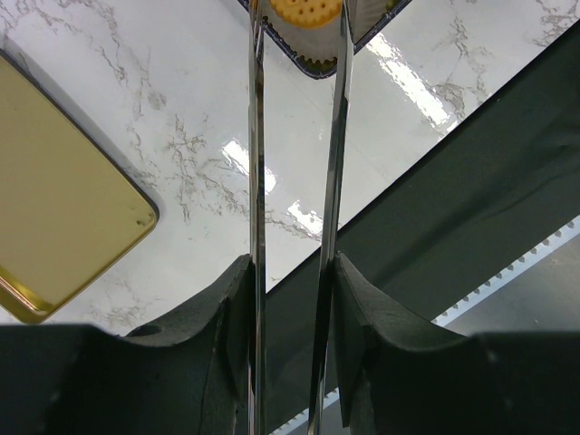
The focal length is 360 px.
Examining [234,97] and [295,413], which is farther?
[295,413]

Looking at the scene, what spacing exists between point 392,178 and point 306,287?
116 millimetres

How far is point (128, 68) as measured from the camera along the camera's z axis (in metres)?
0.25

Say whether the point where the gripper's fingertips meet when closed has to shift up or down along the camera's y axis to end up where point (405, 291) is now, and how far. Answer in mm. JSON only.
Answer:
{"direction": "down", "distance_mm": 43}

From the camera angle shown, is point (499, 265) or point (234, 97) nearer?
point (234, 97)

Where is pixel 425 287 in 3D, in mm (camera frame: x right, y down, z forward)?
(110, 58, 298)

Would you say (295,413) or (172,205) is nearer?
(172,205)

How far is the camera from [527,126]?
0.820 ft

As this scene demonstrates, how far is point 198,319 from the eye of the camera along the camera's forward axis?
0.08 meters

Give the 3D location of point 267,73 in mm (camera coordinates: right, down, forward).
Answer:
(-19, -102, 249)

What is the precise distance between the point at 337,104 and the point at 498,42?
4.49 inches

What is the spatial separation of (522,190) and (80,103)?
33.8 cm

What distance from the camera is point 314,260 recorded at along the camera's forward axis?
0.977 feet

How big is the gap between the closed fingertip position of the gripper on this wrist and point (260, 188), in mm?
135

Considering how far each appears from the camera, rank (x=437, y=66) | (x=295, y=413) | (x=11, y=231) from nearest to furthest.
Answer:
(x=437, y=66) → (x=11, y=231) → (x=295, y=413)

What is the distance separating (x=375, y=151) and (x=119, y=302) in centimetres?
26.2

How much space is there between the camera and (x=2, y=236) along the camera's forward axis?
303 mm

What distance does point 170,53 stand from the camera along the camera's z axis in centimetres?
24.7

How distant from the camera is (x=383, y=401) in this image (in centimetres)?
6.2

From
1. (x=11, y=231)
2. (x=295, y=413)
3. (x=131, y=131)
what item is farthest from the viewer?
(x=295, y=413)

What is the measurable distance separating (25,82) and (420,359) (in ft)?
1.04

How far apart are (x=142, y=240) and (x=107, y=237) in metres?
0.03

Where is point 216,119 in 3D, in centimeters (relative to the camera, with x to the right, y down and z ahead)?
(-5.8, -7.4, 26.2)

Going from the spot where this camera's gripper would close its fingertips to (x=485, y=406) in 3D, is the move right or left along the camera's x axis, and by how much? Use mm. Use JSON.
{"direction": "right", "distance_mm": 21}

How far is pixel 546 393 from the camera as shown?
3.0 centimetres

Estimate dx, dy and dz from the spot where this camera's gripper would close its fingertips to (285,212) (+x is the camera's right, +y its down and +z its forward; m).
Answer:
(-0.006, -0.024, 0.136)

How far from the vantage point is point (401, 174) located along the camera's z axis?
270 millimetres
